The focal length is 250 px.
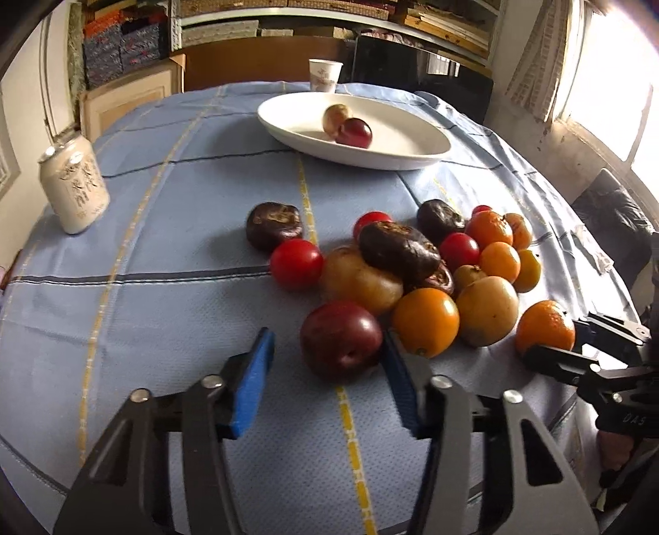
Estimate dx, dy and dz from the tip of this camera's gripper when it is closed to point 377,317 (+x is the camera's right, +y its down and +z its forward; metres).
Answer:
(0.028, -0.010, 0.001)

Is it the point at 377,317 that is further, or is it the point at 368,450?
the point at 377,317

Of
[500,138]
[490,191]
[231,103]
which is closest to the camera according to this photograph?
[490,191]

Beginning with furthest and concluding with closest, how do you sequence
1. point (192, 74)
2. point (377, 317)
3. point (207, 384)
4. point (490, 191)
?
1. point (192, 74)
2. point (490, 191)
3. point (377, 317)
4. point (207, 384)

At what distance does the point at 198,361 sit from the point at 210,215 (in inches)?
4.76

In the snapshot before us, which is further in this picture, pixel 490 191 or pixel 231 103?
pixel 231 103

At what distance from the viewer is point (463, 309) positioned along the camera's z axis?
131mm

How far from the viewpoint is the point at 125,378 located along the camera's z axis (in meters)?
0.10

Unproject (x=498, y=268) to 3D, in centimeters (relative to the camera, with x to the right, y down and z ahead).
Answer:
(12.2, -0.2, 15.0)

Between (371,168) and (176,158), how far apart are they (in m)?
0.23

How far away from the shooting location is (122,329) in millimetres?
120

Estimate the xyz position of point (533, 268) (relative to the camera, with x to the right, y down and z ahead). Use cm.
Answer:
(16.9, -0.3, 15.6)

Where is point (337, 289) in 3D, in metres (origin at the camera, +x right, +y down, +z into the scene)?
(0.006, 0.009, 0.130)

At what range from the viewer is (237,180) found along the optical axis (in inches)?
8.73

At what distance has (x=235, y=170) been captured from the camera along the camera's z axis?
0.765 feet

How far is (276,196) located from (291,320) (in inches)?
4.67

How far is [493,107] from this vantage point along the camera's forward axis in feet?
3.81

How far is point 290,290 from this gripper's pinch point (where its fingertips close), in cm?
3.6

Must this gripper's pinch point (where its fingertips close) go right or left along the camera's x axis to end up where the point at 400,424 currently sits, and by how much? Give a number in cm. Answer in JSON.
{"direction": "right", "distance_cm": 3.8}

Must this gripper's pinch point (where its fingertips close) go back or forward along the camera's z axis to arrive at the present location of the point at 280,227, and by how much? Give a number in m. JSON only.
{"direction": "forward", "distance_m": 0.031}

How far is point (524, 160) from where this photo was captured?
392 millimetres

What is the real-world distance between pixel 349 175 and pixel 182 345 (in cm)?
21.4

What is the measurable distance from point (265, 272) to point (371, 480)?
136 millimetres

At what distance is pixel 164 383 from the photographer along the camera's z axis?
107mm

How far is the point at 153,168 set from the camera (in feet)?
0.75

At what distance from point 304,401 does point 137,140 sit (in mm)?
424

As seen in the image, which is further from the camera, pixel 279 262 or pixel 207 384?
pixel 279 262
